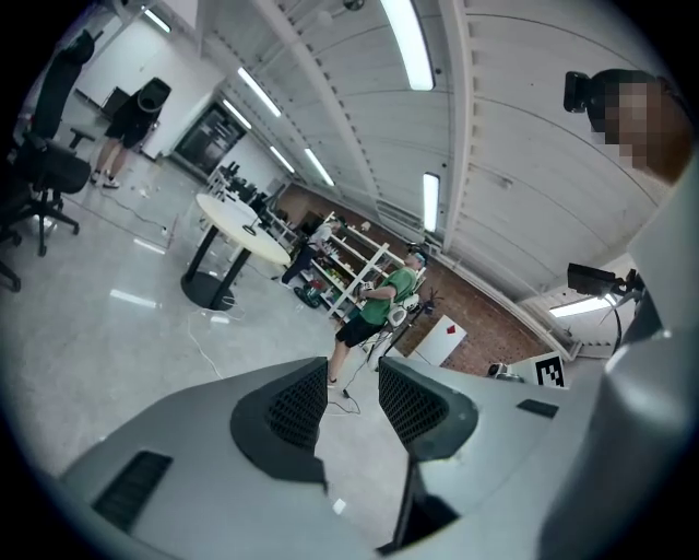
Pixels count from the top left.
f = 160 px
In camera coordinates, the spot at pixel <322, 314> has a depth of 324.8 centimeters.
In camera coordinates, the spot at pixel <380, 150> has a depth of 235.8 centimeters.
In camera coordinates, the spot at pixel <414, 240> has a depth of 381.5 centimeters.
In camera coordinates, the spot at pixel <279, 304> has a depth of 226.3 centimeters.
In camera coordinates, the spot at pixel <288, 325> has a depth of 199.4 centimeters.
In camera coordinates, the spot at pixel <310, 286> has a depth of 323.1 centimeters.
